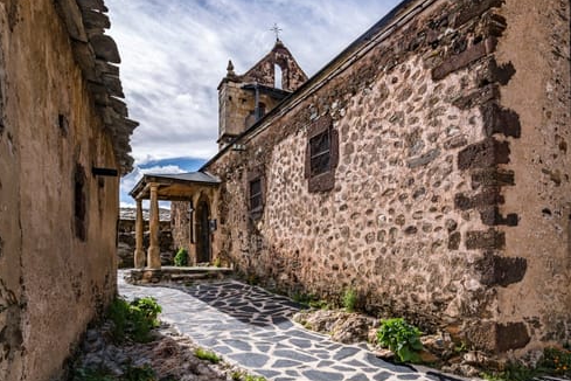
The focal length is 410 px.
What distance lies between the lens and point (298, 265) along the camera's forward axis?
324 inches

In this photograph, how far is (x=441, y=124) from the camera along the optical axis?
4892 mm

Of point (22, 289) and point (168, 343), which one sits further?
point (168, 343)

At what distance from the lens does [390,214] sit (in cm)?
565

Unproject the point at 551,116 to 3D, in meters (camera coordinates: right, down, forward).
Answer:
(3.03, -0.85, 4.77)

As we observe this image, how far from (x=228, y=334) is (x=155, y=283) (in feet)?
19.0

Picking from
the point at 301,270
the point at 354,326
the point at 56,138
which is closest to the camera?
the point at 56,138

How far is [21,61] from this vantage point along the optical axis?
203 cm

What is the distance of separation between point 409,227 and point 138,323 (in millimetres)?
3793

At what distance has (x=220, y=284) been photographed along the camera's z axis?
1047cm

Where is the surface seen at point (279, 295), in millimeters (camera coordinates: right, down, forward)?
(-133, 2228, 8857)

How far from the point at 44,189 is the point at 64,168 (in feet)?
2.17

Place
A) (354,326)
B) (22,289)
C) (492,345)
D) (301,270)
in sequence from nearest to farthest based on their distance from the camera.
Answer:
(22,289)
(492,345)
(354,326)
(301,270)

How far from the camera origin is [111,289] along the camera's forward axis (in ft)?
21.9

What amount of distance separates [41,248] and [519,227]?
172 inches

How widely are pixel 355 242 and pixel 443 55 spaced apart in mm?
2929

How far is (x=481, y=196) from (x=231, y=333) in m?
3.78

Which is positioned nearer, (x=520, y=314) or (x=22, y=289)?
(x=22, y=289)

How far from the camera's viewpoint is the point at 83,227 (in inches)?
155

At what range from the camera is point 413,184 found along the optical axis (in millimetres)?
5254

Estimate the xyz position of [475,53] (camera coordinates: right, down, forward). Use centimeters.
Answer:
(208, -150, 450)

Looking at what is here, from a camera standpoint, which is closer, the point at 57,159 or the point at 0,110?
the point at 0,110

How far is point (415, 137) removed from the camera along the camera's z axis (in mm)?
5260
